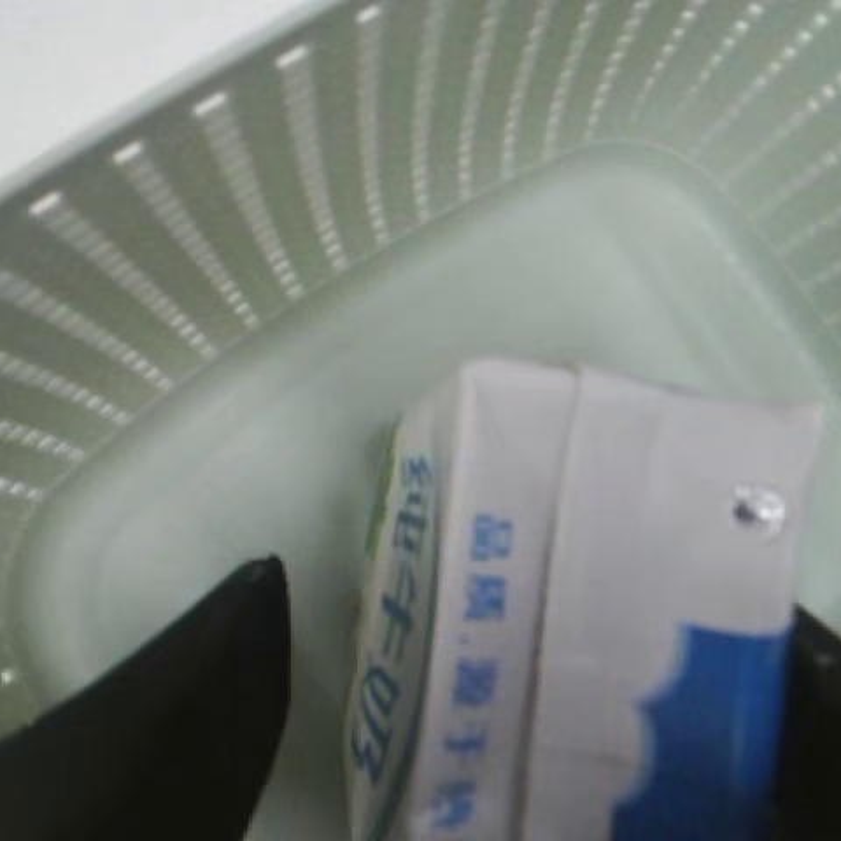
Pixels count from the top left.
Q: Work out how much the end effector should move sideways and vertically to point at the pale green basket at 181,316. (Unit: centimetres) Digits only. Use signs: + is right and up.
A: (-5.7, 3.1)
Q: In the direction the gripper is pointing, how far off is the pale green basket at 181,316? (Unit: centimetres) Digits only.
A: 5.0
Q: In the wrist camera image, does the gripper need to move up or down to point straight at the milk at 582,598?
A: up
